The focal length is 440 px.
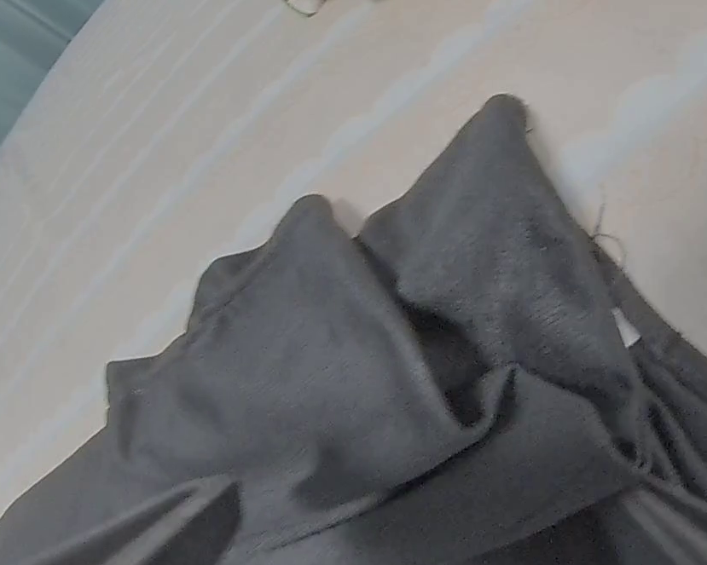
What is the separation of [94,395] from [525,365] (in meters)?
0.246

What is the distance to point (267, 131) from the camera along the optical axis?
0.216 meters

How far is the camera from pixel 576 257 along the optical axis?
95 millimetres

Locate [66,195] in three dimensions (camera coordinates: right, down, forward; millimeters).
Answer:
(-288, -83, 399)

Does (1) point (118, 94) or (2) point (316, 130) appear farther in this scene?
(1) point (118, 94)

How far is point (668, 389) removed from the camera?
0.086m

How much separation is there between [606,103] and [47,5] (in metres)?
1.644

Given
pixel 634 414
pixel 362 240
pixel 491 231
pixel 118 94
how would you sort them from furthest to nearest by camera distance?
pixel 118 94
pixel 362 240
pixel 491 231
pixel 634 414

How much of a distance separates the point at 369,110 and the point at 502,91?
0.058m

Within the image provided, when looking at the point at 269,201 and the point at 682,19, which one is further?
the point at 269,201

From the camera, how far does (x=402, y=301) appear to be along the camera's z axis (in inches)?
4.51

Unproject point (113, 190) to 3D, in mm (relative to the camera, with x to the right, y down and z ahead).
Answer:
(-188, -69, 321)

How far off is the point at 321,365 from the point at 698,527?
0.093 metres

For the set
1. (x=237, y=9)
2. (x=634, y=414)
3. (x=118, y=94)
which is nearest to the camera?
(x=634, y=414)

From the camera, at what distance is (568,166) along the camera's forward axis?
120 millimetres

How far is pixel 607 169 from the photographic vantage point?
0.368ft

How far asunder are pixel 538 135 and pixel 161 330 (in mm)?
191

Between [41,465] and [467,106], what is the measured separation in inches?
13.56

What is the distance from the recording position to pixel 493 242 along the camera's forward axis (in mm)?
105

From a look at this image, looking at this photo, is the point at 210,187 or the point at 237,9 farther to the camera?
the point at 237,9

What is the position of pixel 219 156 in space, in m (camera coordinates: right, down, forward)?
(-0.075, -0.069, 0.236)

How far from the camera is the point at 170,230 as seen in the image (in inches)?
9.54

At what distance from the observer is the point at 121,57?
481 mm
